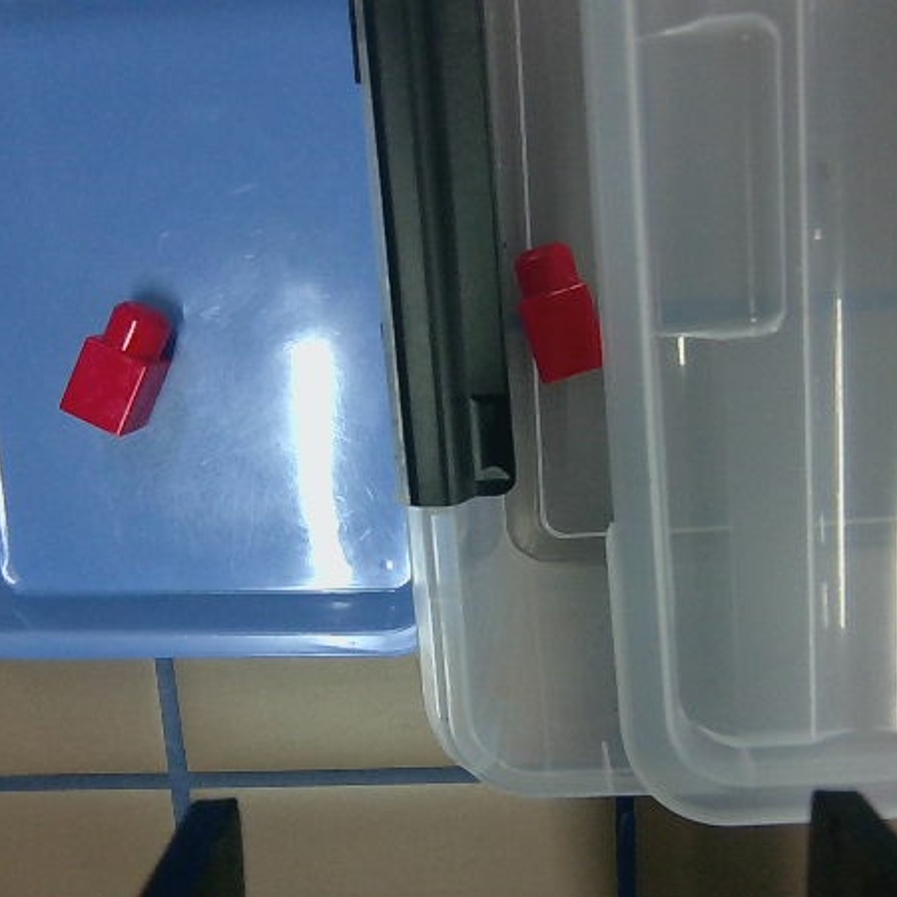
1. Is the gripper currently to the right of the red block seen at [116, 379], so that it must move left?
Yes
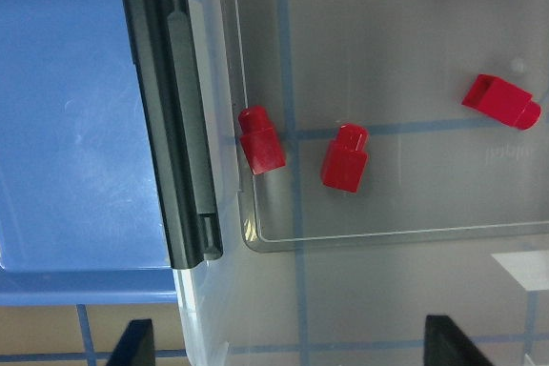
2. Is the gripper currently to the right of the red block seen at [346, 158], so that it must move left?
No
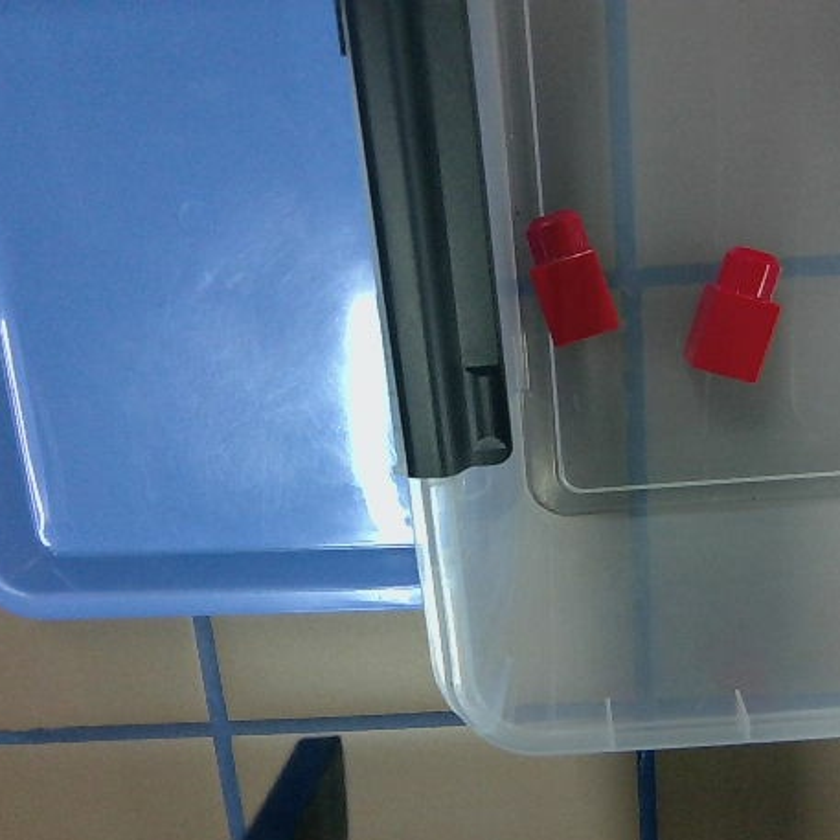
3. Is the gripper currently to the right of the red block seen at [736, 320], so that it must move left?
No
